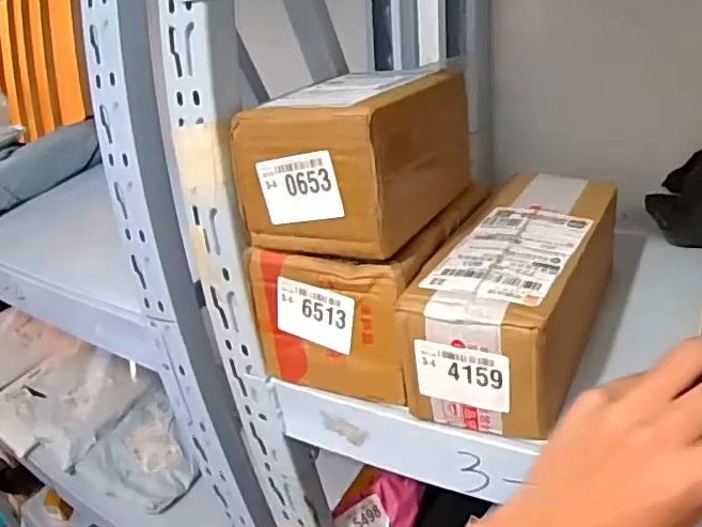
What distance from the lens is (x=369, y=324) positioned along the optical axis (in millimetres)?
409

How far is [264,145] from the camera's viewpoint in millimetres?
396

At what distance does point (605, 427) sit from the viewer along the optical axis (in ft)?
0.800

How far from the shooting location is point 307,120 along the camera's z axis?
1.223 ft

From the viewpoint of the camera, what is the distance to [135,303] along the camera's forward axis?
1.813ft

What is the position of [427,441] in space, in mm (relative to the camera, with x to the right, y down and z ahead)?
(45, 112, 407)

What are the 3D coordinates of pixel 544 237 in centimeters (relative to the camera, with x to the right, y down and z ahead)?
(12.6, -1.7, 41.7)

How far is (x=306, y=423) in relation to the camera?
1.558 ft

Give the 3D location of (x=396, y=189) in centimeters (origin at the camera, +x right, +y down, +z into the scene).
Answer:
(2.6, -4.3, 38.7)

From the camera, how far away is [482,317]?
348 millimetres

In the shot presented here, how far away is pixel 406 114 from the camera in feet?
1.256

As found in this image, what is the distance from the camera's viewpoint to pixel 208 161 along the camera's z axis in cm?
42.1
